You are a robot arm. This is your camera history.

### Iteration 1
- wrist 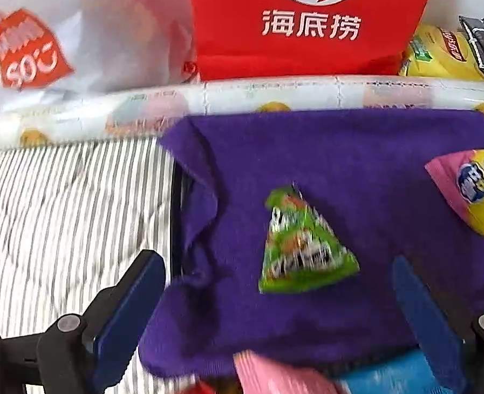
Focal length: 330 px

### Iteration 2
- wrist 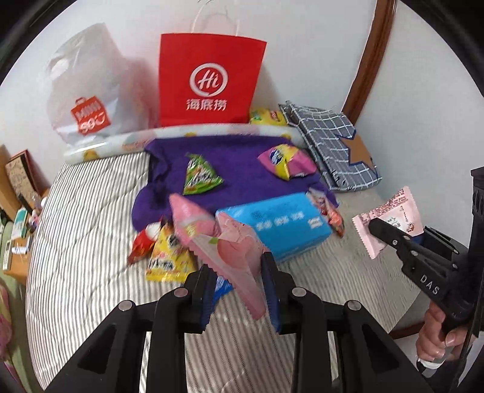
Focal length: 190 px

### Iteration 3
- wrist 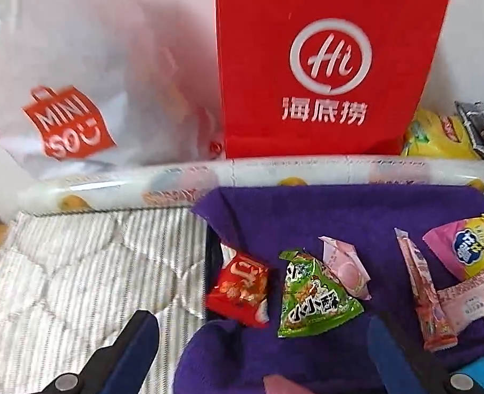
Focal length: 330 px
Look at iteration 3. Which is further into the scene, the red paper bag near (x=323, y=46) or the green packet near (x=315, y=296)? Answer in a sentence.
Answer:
Of the pair the red paper bag near (x=323, y=46) and the green packet near (x=315, y=296), the one farther out is the red paper bag.

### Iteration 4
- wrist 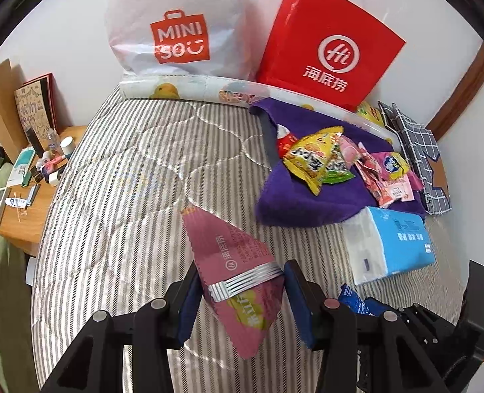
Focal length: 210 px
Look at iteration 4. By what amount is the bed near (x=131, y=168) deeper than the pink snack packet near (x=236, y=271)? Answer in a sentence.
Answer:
Subtracting the depth of the pink snack packet near (x=236, y=271) from that of the bed near (x=131, y=168) gives 12.5 cm.
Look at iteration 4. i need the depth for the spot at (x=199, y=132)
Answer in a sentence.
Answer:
Seen from the camera, the spot at (x=199, y=132) lies at a depth of 28.5 cm.
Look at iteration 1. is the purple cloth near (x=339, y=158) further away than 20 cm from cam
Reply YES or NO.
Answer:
YES
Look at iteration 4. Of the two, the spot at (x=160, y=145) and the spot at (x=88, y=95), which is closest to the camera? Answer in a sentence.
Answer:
Between the spot at (x=160, y=145) and the spot at (x=88, y=95), the one more in the foreground is the spot at (x=160, y=145).
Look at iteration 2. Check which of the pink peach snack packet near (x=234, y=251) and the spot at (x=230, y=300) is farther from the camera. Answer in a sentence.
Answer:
Looking at the pink peach snack packet near (x=234, y=251) and the spot at (x=230, y=300), the one further back is the spot at (x=230, y=300).
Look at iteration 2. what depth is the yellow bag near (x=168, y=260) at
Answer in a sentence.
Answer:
The yellow bag near (x=168, y=260) sits 21.4 cm from the camera.
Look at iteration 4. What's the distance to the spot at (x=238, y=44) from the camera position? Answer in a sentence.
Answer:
Seen from the camera, the spot at (x=238, y=44) lies at a depth of 26.9 cm.
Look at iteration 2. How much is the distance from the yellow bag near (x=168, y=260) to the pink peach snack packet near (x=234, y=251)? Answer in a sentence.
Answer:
The yellow bag near (x=168, y=260) and the pink peach snack packet near (x=234, y=251) are 14.3 cm apart.
